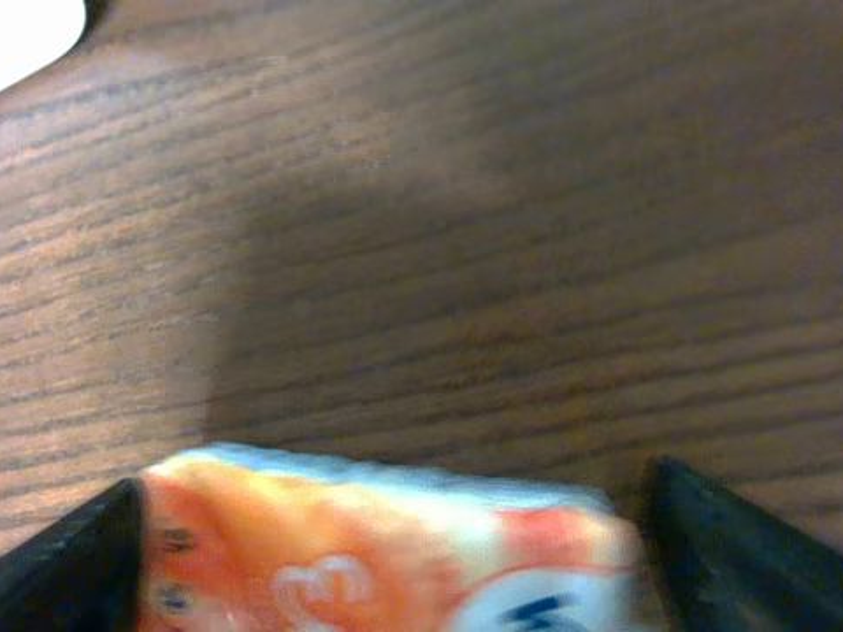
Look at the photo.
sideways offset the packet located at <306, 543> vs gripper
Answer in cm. 1.1 centimetres left
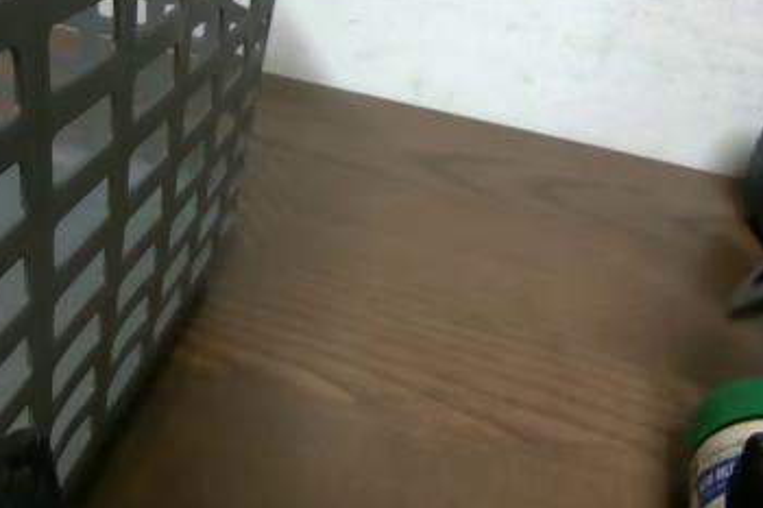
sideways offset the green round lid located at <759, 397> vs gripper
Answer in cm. 14.8 centimetres right
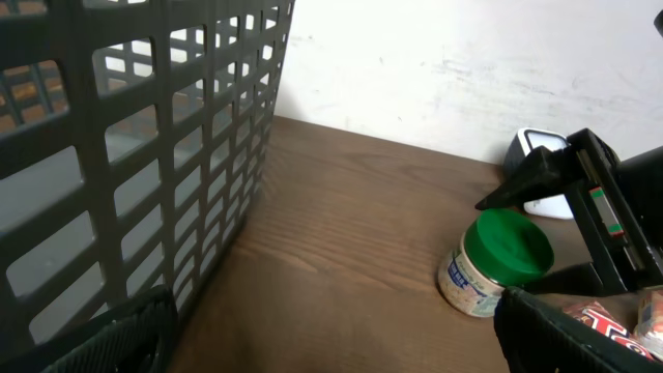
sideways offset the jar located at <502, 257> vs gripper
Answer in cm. 13.3 centimetres right
